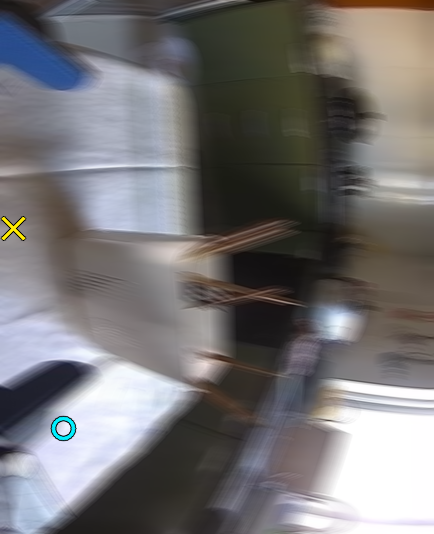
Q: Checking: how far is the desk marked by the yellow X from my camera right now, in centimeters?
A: about 26.5 cm
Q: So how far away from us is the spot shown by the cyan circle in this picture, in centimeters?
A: about 34.8 cm
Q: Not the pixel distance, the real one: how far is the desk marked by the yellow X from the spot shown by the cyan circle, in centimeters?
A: about 25.5 cm
